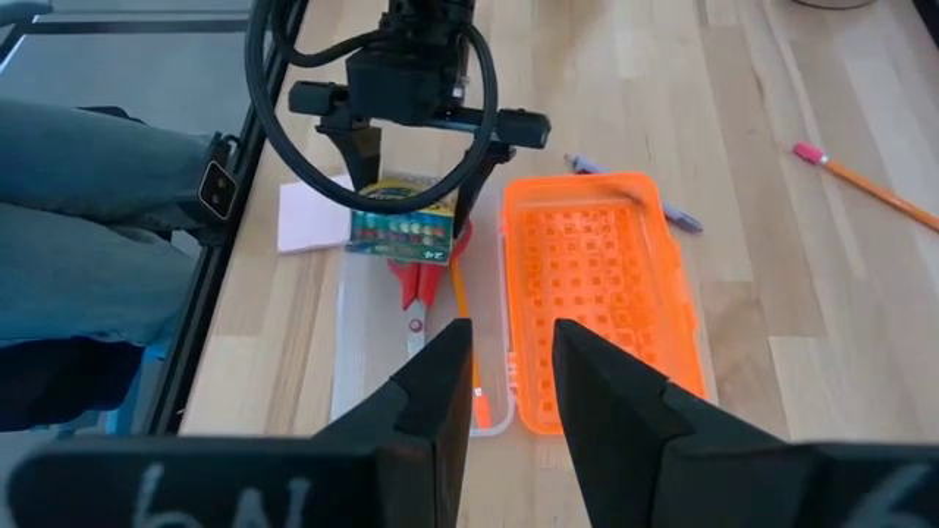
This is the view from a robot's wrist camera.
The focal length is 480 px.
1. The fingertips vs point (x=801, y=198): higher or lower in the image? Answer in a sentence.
In the image, the fingertips appear lower than point (x=801, y=198).
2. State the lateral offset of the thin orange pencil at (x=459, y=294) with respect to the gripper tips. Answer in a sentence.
The lateral move that lines the hand up with the thin orange pencil at (x=459, y=294) is 1.9 centimeters left.
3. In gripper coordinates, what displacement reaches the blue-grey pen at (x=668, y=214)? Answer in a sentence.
In the end effector's own frame, reaching the blue-grey pen at (x=668, y=214) takes a move of 17.1 centimeters right, 5.5 centimeters down and 32.6 centimeters forward.
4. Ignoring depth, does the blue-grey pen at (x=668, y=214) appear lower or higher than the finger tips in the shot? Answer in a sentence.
In the shot, the blue-grey pen at (x=668, y=214) appears higher than the finger tips.
